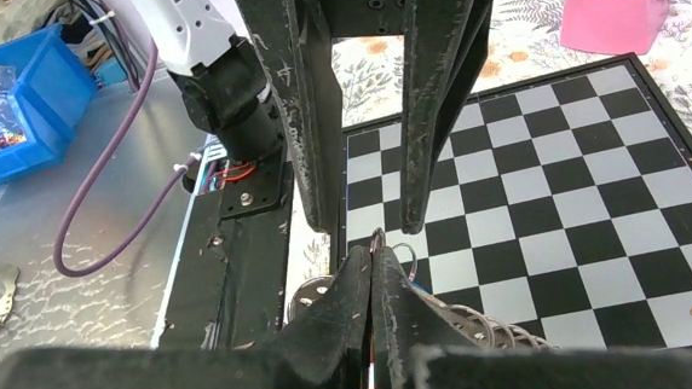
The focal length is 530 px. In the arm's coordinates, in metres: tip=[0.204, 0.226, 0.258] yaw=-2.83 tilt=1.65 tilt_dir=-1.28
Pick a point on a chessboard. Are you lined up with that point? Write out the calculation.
Chessboard: pixel (589, 238)
Spot straight below the gripper: below the image
Offset right in the image ≈ 0.098 m
Offset up in the image ≈ 0.158 m
Image right, in the arm's axes = (cos(yaw), sin(yaw)) = (cos(-2.83), sin(-2.83)) = (-0.952, -0.307)
Image up, in the arm's axes = (-sin(yaw), cos(yaw)) = (0.307, -0.952)
Move = offset right * image right + offset up * image up = 0.098 * (-0.952, -0.307) + 0.158 * (0.307, -0.952) = (-0.045, -0.181) m
New position = tip + move = (0.204, 0.226) + (-0.045, -0.181) = (0.159, 0.045) m
Distance to move = sqrt((-0.045)^2 + (-0.181)^2) = 0.187 m
Lined up (within 0.02 m)? 0.187 >= 0.02, so no
